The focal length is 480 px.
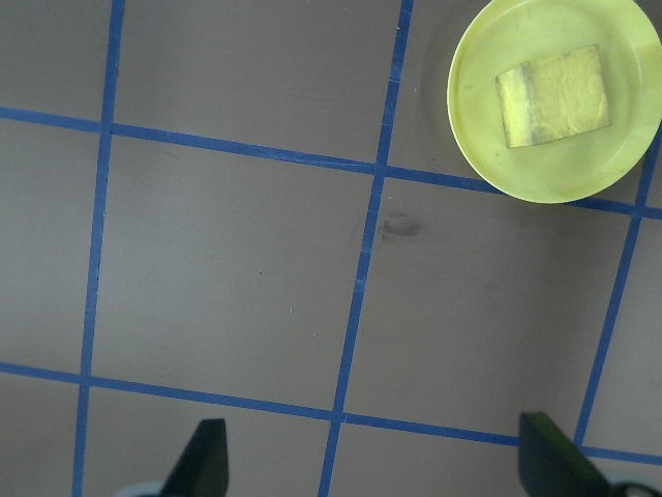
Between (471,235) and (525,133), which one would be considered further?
(471,235)

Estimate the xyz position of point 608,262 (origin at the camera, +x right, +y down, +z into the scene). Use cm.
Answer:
(25.2, 1.3, 43.9)

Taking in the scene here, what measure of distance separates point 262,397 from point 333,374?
0.238 ft

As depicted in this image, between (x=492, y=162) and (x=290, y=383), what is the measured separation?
0.907 feet

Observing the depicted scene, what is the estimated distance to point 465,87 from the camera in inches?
16.11

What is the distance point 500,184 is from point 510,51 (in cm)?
11.3

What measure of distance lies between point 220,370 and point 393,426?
0.576ft

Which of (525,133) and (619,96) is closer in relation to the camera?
(525,133)

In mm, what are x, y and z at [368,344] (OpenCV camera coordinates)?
(32, 91, 451)

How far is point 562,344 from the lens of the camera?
452 millimetres

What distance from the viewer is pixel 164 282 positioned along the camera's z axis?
0.44 meters

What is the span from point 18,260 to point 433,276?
0.38m

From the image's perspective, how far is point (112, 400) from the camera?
460 millimetres

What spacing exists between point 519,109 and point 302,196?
19.2 centimetres

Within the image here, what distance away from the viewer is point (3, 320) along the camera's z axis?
0.45 metres

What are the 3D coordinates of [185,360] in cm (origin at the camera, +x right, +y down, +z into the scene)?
(-14.2, 10.7, 45.4)

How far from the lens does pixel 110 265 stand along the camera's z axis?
438 mm

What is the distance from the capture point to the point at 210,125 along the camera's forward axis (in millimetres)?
417

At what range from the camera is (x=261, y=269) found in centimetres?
43.9

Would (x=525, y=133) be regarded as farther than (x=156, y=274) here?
No

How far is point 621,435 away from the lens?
468mm
